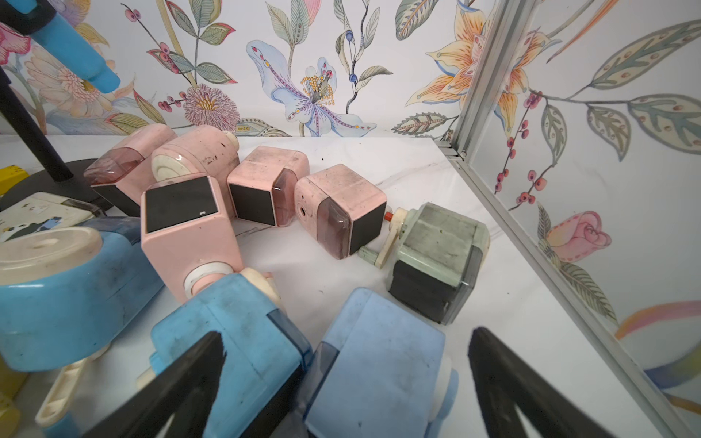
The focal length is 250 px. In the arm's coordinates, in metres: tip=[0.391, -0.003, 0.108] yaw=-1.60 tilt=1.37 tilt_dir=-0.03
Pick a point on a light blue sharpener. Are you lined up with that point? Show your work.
Light blue sharpener: pixel (375, 364)
Spot straight below the gripper: (339, 389)
Error right in the picture: about 0.019 m
Error up in the picture: about 0.012 m
Picture right, in the arm's axes = (cos(yaw), sin(yaw)) = (cos(-1.60), sin(-1.60)) = (-0.029, -1.000)
Picture up, in the arm's axes = (-sin(yaw), cos(yaw)) = (1.000, -0.029)
Move = error right * picture right + error up * picture up = 0.019 * (-0.029, -1.000) + 0.012 * (1.000, -0.029) = (0.011, -0.019) m
New position = tip + move = (0.391, -0.003) + (0.011, -0.019) = (0.402, -0.022) m
Distance to move = sqrt(0.011^2 + (-0.019)^2) = 0.022 m
Lined up (within 0.02 m)? 0.022 >= 0.02, so no
